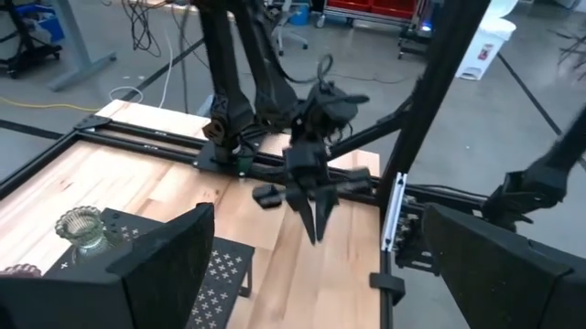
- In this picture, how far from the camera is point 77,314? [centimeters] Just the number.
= 4.7
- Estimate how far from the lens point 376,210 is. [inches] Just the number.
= 25.1
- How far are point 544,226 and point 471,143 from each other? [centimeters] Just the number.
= 80.8
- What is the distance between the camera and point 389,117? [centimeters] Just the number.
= 52.7
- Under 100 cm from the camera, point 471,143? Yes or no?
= No
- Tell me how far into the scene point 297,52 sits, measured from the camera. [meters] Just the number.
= 3.353
